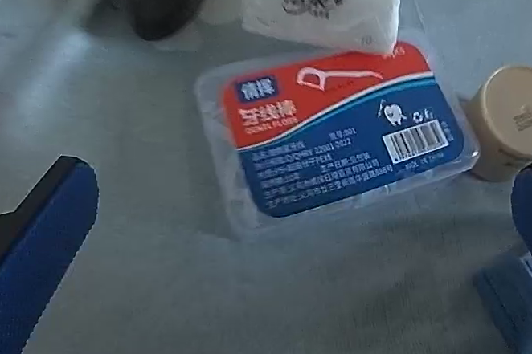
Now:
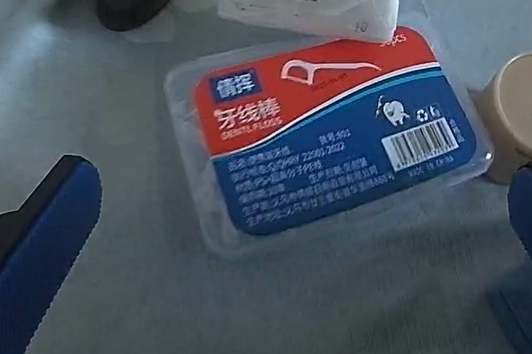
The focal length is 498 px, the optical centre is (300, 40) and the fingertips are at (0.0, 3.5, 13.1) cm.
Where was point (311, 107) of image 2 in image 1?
[322, 108]
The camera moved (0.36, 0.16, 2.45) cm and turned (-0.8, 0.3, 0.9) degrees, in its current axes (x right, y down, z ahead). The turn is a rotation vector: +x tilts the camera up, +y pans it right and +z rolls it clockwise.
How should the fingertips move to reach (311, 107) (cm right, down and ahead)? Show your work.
Same point in image 1: (322, 108)
Lens distortion: small
Without the rotation = (322, 108) rotated by (0.8, -0.3, -0.9) degrees = (320, 101)
Parallax in x = 320 − 311 = 9 px, too small to triangulate
Depth by eye ≈ 15.0 cm
Right of the camera = (x − centre x) × depth ÷ focal length = (311 − 300) × 15.0 ÷ 498 = 0.3 cm
Down from the camera = (y − centre y) × depth ÷ focal length = (107 − 40) × 15.0 ÷ 498 = 2.0 cm
From the fingertips = (right, down, depth) − fingertips = (0.3, 2.0, 15.0) − (0.0, 3.5, 13.1) = (0.3, -1.5, 1.9) cm
Would closing now pinch that exact spot? no
